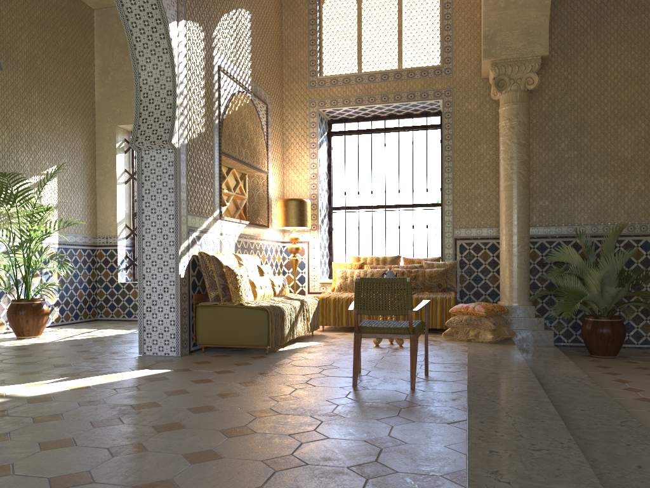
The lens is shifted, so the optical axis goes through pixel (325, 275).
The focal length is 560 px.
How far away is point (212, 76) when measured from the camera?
9.56m

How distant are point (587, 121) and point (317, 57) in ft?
19.8

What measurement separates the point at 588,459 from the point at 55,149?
12.8 metres

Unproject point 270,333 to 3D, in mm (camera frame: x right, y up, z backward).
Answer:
(-813, -875, -8416)

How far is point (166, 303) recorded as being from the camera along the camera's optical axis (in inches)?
332

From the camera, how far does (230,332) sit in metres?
8.59

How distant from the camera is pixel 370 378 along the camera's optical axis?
21.9ft

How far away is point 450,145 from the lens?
1225cm

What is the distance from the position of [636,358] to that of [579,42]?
645 cm

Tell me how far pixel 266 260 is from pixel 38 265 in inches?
180

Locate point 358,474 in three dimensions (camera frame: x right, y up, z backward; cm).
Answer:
(22, -127, -357)

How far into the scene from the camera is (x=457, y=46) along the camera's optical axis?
39.9 ft

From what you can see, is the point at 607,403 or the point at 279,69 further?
the point at 279,69

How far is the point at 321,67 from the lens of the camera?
13.2 metres

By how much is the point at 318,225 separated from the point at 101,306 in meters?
6.11

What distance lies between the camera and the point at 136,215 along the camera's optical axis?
48.8 feet

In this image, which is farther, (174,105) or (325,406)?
(174,105)

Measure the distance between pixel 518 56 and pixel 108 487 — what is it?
414 inches

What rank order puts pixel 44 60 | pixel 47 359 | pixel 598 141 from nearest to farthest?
1. pixel 47 359
2. pixel 598 141
3. pixel 44 60

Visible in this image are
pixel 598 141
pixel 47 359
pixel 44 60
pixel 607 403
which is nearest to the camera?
pixel 607 403

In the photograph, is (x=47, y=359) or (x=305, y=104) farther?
(x=305, y=104)

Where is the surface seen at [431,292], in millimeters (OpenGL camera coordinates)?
(2207, -354, -11599)

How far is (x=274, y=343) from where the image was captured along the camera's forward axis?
8.56 metres
